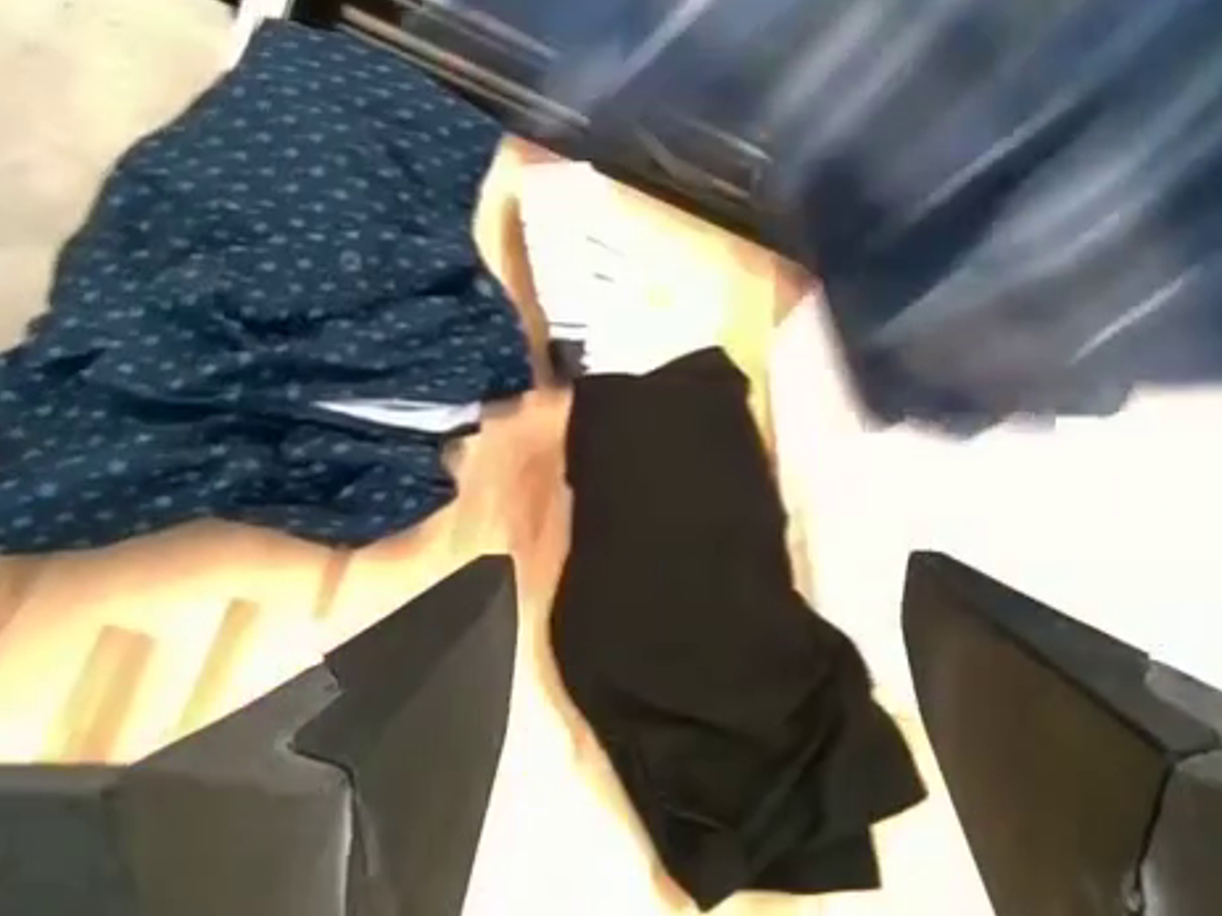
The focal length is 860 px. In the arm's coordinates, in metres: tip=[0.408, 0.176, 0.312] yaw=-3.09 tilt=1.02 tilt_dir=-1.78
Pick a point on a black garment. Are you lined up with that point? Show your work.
Black garment: at (706, 640)
Going straight down, the gripper lands at: (366, 901)
Offset right in the image ≈ 0.130 m
Offset up in the image ≈ 0.108 m
Image right, in the arm's axes = (cos(yaw), sin(yaw)) = (cos(-3.09), sin(-3.09)) = (-0.999, -0.052)
Image up, in the arm's axes = (-sin(yaw), cos(yaw)) = (0.052, -0.999)
Move = offset right × image right + offset up × image up = 0.130 × (-0.999, -0.052) + 0.108 × (0.052, -0.999) = (-0.124, -0.115) m
Goal = tip + move = (0.408, 0.176) + (-0.124, -0.115) = (0.284, 0.061) m
Length of the move = √((-0.124)² + (-0.115)²) = 0.169 m
Lined up (within 0.02 m)? 0.169 ≥ 0.02, so no
